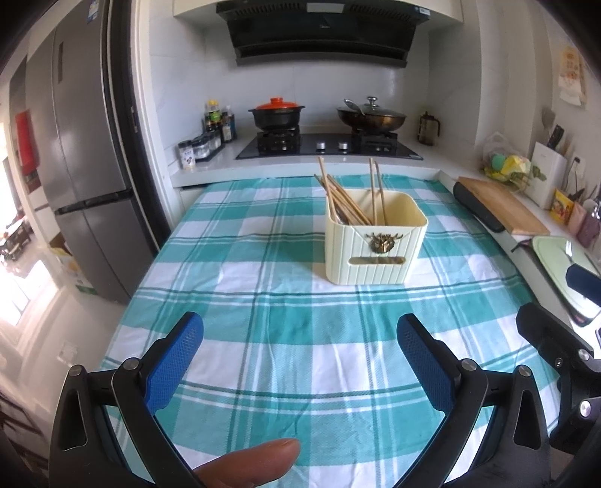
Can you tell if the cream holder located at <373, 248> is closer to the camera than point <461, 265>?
Yes
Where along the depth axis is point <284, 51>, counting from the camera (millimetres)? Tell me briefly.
In this image, the depth of point <284, 51> is roughly 829 mm.
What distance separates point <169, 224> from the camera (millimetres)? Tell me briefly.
In camera coordinates, point <169, 224> has a depth of 820 mm.
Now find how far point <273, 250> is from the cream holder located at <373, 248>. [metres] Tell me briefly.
distance from the cream holder located at <373, 248> to point <273, 250> is roughly 0.219 m
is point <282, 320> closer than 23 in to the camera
Yes
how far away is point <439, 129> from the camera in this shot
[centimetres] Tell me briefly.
The range from the camera to point <439, 129> is 96.0 cm.
